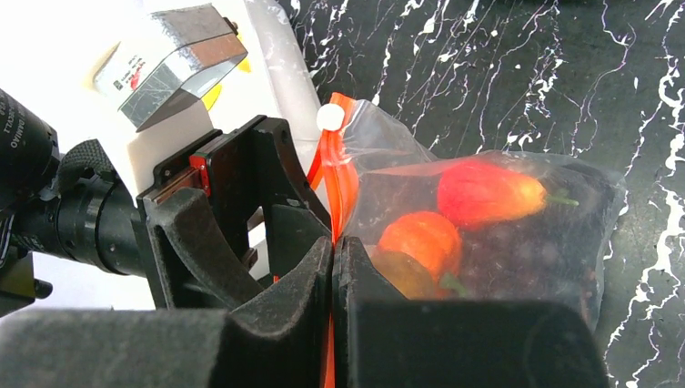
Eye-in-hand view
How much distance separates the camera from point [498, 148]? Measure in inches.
15.0 inches from the camera.
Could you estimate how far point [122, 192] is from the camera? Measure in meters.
Looks like 0.191 meters.
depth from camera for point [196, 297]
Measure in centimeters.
Roughly 16.4 centimeters from the viewpoint.
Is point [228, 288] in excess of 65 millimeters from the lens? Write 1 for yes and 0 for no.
1
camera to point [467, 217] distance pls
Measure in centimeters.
It's roughly 29.4 centimeters from the lens.
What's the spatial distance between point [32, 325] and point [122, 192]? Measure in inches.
6.9 inches
